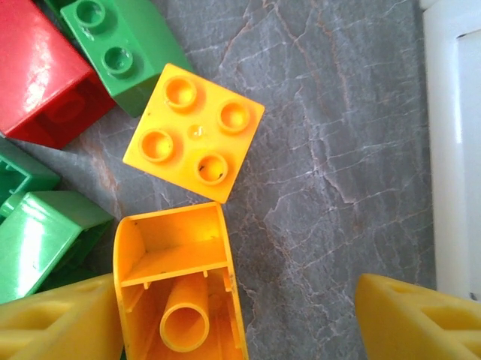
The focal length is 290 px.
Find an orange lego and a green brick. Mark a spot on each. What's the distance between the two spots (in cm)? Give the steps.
Orange lego: at (191, 142), depth ≈ 8.3 cm
Green brick: at (125, 39), depth ≈ 9.2 cm
Offset in the image plane ≈ 4.0 cm
Depth offset = 9.2 - 8.3 = 0.9 cm
Straight-line distance = sqrt(offset in the image plane^2 + depth offset^2) = sqrt(4.0^2 + 0.9^2) = 4.1 cm
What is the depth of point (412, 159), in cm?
13.5
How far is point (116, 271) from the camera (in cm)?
7.8
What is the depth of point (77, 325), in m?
0.063
